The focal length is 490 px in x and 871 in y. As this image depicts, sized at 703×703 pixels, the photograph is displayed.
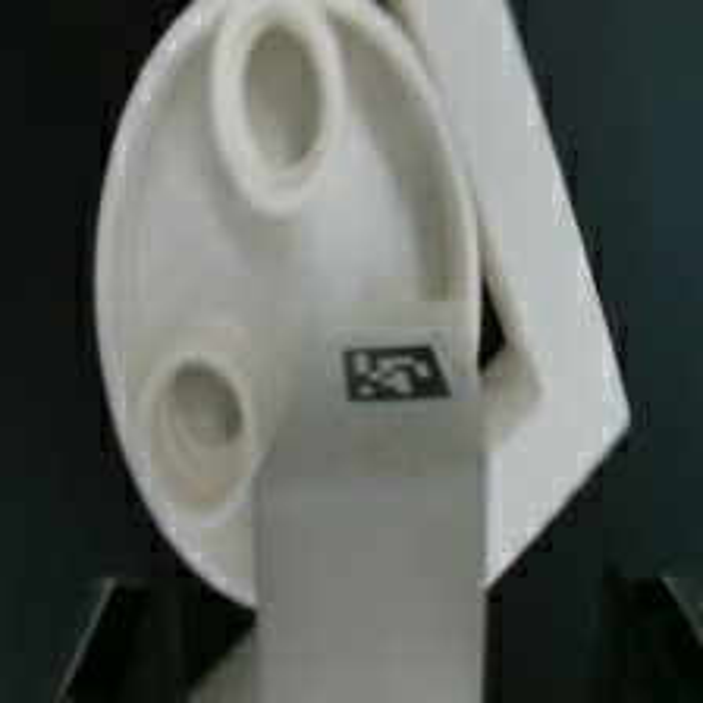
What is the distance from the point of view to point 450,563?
79 mm

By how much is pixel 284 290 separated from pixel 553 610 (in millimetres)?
123

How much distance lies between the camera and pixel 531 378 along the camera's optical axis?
0.145 meters

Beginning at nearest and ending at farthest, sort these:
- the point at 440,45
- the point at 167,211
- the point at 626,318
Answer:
the point at 440,45 → the point at 167,211 → the point at 626,318

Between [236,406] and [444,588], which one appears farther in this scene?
[236,406]

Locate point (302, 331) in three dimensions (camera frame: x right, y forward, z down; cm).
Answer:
(-1.7, 15.6, -0.3)

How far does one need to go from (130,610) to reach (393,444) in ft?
0.142

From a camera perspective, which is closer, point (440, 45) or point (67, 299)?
point (440, 45)

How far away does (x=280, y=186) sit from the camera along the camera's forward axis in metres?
0.140

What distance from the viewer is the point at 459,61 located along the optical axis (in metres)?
0.127

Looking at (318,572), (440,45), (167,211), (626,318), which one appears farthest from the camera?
(626,318)

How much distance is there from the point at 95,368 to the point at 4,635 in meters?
0.066

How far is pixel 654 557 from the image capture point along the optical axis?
0.619ft

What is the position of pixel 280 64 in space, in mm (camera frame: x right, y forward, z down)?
(-22, 142, -45)

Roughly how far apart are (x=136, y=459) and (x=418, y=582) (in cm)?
9.3

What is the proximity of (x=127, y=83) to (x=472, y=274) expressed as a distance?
106mm

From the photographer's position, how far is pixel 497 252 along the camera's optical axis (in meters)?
0.136

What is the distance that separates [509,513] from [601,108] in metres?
0.080

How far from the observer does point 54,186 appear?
15.1 cm

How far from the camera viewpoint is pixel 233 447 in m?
0.156

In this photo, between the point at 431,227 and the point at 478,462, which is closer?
the point at 478,462

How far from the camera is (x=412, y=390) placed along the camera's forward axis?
99 mm

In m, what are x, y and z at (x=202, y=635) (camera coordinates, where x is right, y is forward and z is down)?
(-0.055, 0.177, 0.058)
